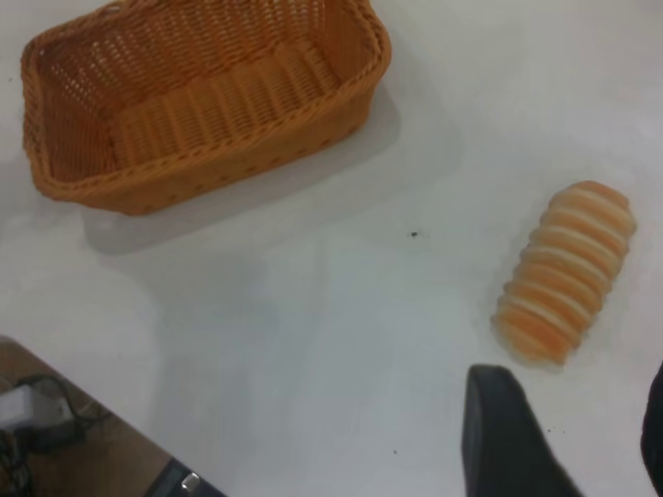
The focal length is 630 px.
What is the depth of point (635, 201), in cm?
49.4
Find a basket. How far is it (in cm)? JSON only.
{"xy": [162, 103], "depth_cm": 60.8}
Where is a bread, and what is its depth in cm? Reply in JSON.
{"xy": [572, 259], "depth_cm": 43.3}
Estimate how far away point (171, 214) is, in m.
0.558
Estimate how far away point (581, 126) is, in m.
0.536
